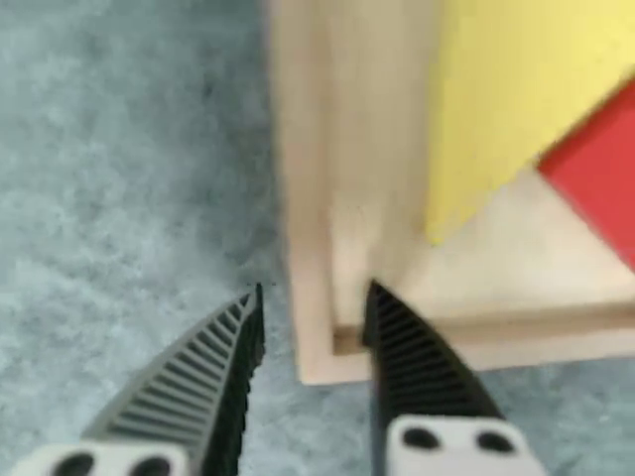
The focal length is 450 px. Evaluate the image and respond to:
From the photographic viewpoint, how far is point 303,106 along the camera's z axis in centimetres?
10.9

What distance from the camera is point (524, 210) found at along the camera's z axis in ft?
0.442

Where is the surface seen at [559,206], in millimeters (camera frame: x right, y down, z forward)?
(75, -8, 134)

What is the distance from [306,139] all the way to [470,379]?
0.216 ft

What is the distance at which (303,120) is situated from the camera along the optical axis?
0.362ft

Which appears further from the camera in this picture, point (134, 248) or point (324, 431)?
point (324, 431)

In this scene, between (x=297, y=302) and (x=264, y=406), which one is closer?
(x=297, y=302)

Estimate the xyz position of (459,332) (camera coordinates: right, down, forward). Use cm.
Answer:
(5.1, 3.3, 15.0)

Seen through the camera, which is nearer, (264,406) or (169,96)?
(169,96)

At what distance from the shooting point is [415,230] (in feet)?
0.448

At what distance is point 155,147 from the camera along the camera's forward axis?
0.406ft

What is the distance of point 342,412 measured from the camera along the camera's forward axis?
172 mm

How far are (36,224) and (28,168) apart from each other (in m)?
0.017

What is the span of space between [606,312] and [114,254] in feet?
0.532

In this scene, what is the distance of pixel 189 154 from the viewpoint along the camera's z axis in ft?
0.410

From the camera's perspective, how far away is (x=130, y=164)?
126 mm

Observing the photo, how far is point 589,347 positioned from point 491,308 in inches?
1.33

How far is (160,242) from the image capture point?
137 millimetres

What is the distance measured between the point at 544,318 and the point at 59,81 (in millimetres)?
164

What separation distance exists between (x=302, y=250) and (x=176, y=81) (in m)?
0.056

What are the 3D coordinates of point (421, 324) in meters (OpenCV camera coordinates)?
(0.027, 0.022, 0.106)
